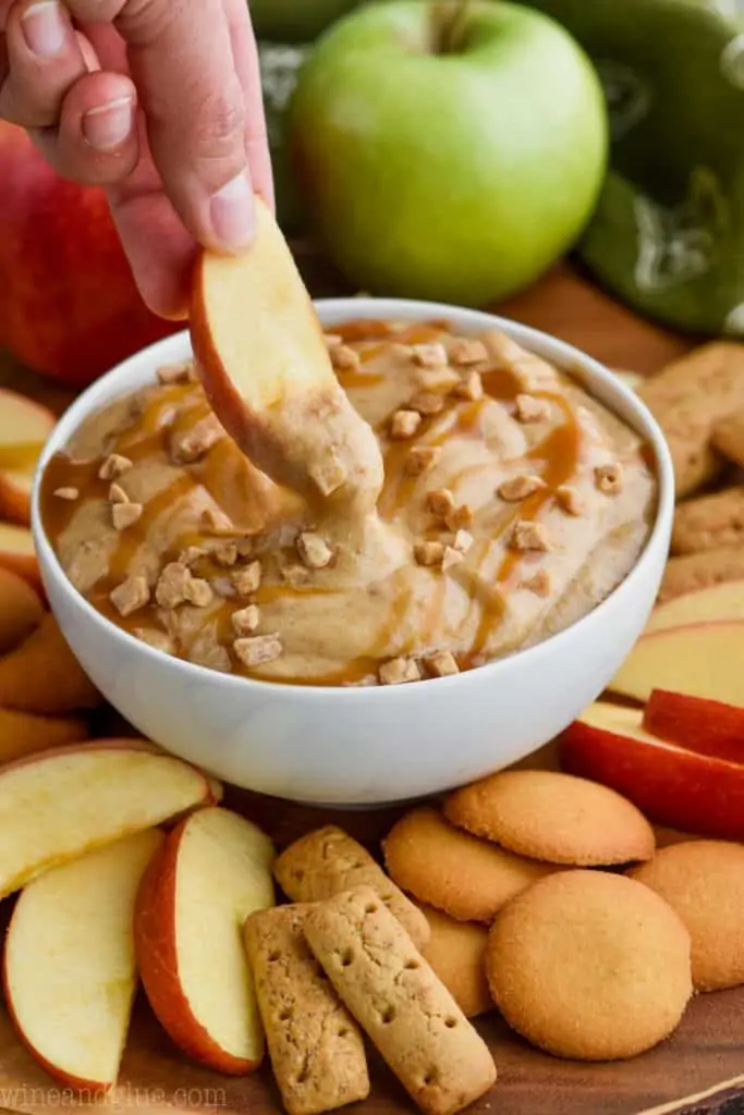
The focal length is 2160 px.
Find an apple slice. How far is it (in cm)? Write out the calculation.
Position in the image: (278, 371)
Edge pixels: (222, 256), (367, 507)
Size in pixels = √((367 − 222)² + (507 − 256)²) = 290 px
Actual size ≈ 5.8 cm
Depth = focal length × actual size ÷ size in pixels = 2160 × 5.8 ÷ 290 = 43.2 cm
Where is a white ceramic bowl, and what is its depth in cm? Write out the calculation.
Position in the image: (363, 718)
Edge pixels: (99, 687), (653, 598)
Size in pixels = √((653 − 99)² + (687 − 598)²) = 561 px
Actual size ≈ 11.3 cm
Depth = focal length × actual size ÷ size in pixels = 2160 × 11.3 ÷ 561 = 43.5 cm
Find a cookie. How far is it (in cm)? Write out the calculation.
Position in the image: (553, 818)
Edge pixels: (449, 797), (651, 837)
Size in pixels = √((651 − 449)² + (837 − 797)²) = 206 px
Actual size ≈ 4.3 cm
Depth = focal length × actual size ÷ size in pixels = 2160 × 4.3 ÷ 206 = 45.1 cm
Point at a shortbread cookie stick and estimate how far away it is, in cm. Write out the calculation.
Position in the image: (341, 873)
Edge pixels: (285, 848), (427, 922)
Size in pixels = √((427 − 285)² + (922 − 848)²) = 160 px
Actual size ≈ 3.3 cm
Depth = focal length × actual size ÷ size in pixels = 2160 × 3.3 ÷ 160 = 44.5 cm
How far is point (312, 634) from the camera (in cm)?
43.0
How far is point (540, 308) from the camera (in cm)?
63.7
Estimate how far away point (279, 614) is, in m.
0.43
